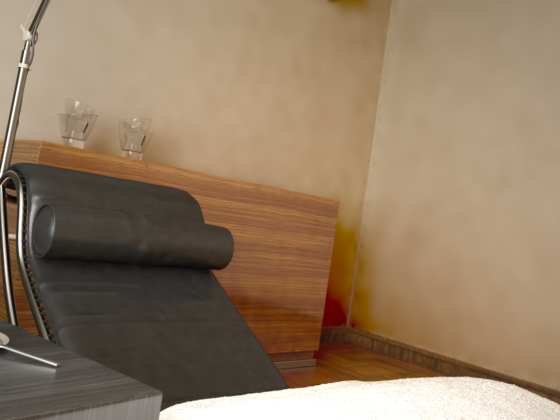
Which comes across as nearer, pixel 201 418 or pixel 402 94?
pixel 201 418

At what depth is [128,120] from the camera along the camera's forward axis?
2477 mm

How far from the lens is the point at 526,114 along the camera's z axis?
3.38m

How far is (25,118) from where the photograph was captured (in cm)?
248

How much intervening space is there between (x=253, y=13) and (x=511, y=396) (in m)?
2.70

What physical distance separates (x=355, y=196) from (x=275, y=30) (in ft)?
4.20

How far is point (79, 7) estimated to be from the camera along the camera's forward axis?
2578 mm

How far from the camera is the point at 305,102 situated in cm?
363

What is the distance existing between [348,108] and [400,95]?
0.39 m

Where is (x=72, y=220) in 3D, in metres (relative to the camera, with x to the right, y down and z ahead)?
(-0.50, 0.02, 1.42)

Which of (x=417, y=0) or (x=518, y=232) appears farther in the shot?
(x=417, y=0)

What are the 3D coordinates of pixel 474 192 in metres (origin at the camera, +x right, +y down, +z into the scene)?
(1.17, -0.11, 3.56)

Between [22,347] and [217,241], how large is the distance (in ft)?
2.96

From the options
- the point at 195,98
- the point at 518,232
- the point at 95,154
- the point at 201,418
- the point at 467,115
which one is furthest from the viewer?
the point at 467,115

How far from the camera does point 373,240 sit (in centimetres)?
404

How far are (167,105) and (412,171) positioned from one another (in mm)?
1738

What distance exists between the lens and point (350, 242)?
4.06 m

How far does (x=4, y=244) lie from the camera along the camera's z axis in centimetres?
156

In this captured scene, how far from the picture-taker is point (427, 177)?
12.5 feet

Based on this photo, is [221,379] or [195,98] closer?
[221,379]

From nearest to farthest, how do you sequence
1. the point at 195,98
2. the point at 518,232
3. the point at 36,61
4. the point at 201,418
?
1. the point at 201,418
2. the point at 36,61
3. the point at 195,98
4. the point at 518,232

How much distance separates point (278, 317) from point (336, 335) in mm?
1134

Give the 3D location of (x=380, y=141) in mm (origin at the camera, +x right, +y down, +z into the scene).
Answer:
(697, -480, 4093)
